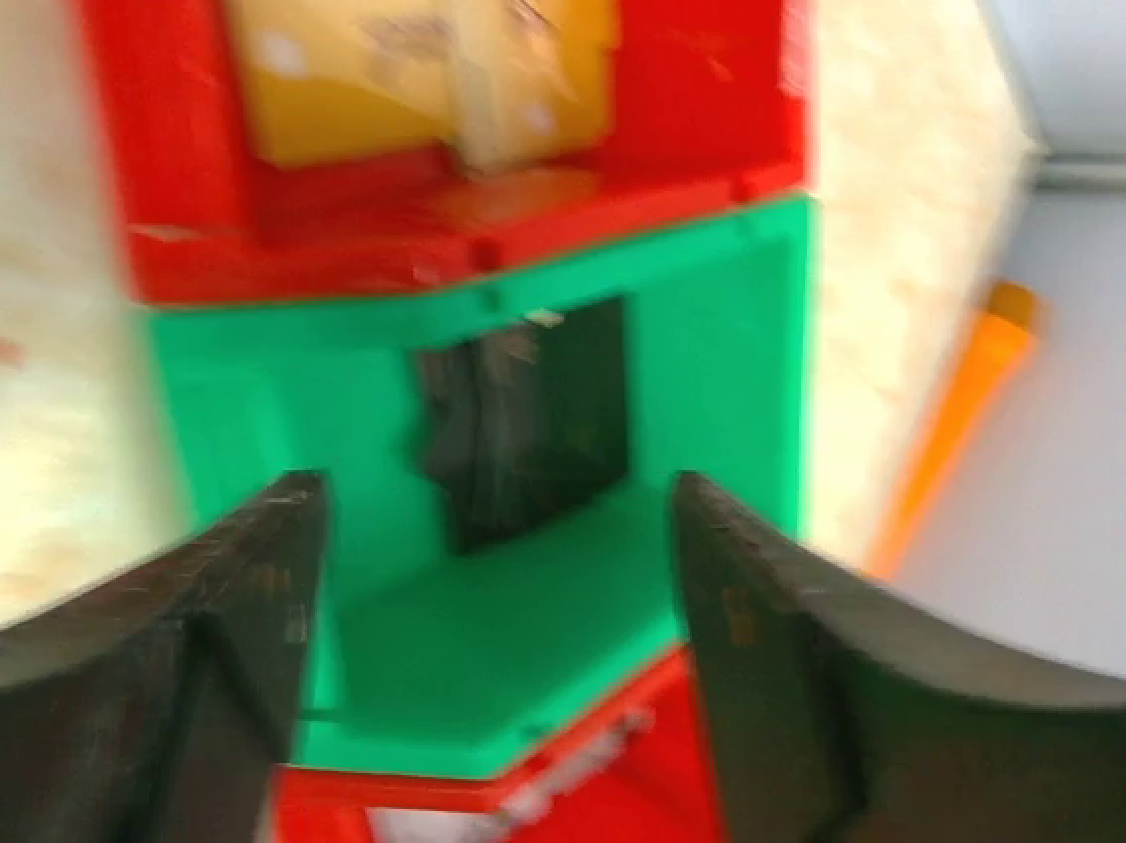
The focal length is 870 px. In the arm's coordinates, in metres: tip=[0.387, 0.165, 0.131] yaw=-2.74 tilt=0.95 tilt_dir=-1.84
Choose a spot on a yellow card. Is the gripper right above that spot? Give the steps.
Yellow card: at (342, 29)
Spot straight below the gripper: (221, 386)
Offset right in the picture ≈ 0.031 m
Offset up in the picture ≈ 0.093 m
Picture right, in the arm's axes = (cos(yaw), sin(yaw)) = (cos(-2.74), sin(-2.74)) = (-0.920, -0.391)
Picture up, in the arm's axes = (-sin(yaw), cos(yaw)) = (0.391, -0.920)
Move = offset right × picture right + offset up × picture up = 0.031 × (-0.920, -0.391) + 0.093 × (0.391, -0.920) = (0.008, -0.098) m
New position = tip + move = (0.387, 0.165) + (0.008, -0.098) = (0.395, 0.067) m
Length of the move = √(0.008² + (-0.098)²) = 0.098 m
Lined up (within 0.02 m)? 0.098 ≥ 0.02, so no
